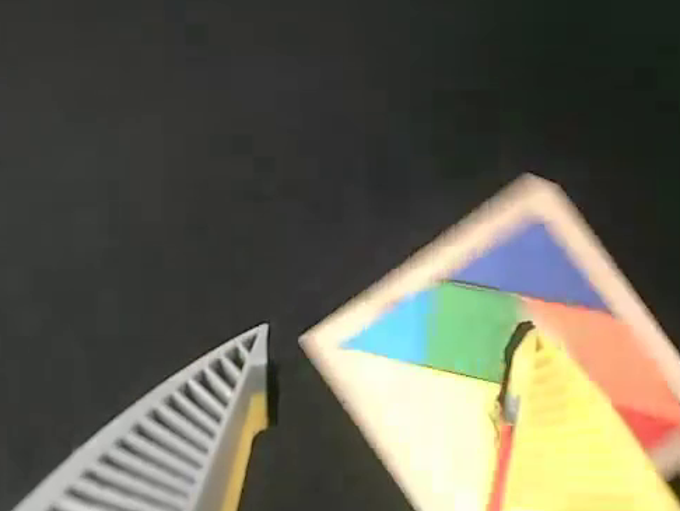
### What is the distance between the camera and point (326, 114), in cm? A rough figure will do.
about 27 cm

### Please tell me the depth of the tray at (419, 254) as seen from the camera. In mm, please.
about 271 mm

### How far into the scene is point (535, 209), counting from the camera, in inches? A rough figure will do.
about 11 in

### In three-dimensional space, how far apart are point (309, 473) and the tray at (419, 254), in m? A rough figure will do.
about 0.10 m

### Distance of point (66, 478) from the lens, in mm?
about 85 mm

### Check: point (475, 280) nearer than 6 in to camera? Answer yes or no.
no

